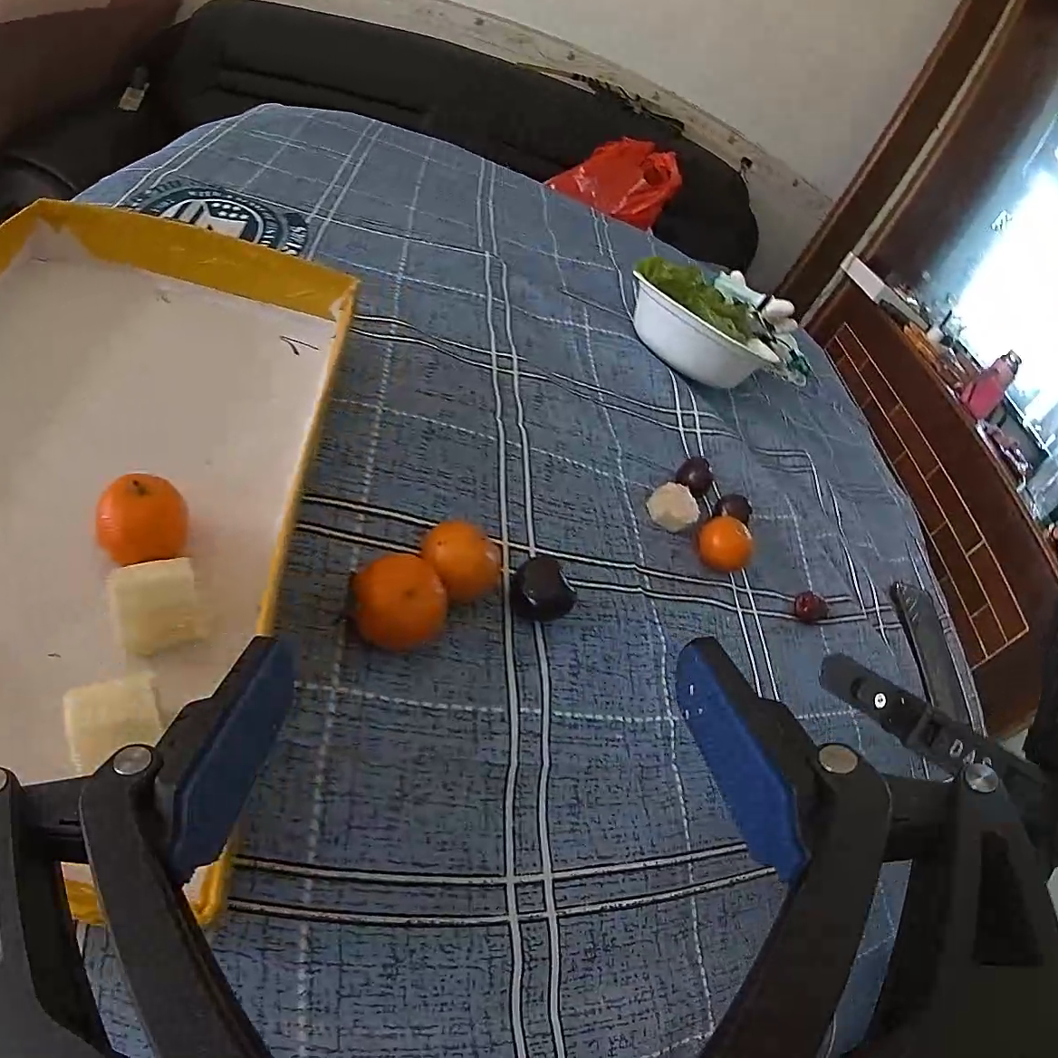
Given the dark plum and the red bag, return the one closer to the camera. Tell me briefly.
The dark plum.
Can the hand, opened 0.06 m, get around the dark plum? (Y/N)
Y.
